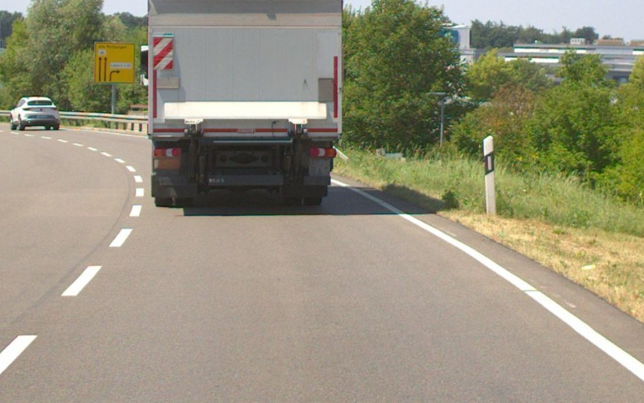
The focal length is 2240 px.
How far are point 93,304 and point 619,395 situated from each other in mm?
5790

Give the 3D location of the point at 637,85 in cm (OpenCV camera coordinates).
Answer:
(977, -357, 6926)

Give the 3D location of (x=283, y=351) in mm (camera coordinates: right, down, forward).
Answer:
(-224, 866, 13092)

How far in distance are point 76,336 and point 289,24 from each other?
1476 centimetres

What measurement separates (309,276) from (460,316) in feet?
11.9

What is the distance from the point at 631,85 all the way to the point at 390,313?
54.7 m

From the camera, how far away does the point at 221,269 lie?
19.2 m

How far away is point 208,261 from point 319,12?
354 inches

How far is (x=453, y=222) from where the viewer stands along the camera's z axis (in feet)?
84.3

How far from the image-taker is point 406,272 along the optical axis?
61.4ft

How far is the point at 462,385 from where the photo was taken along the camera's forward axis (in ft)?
37.2

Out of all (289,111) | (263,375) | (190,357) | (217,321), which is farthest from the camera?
(289,111)

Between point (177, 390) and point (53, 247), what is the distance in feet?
35.5

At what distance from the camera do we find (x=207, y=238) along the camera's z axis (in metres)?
23.3

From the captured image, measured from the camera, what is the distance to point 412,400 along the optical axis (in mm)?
11015

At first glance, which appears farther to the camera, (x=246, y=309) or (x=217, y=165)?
(x=217, y=165)

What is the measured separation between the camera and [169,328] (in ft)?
47.7

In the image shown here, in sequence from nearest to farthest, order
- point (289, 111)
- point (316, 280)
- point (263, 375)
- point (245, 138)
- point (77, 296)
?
point (263, 375) → point (77, 296) → point (316, 280) → point (289, 111) → point (245, 138)

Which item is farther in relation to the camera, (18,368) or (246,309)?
(246,309)

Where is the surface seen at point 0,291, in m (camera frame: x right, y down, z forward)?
(-2.48, 0.69, 17.24)

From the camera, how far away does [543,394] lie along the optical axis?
36.6ft

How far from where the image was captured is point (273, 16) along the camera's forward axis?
28408mm
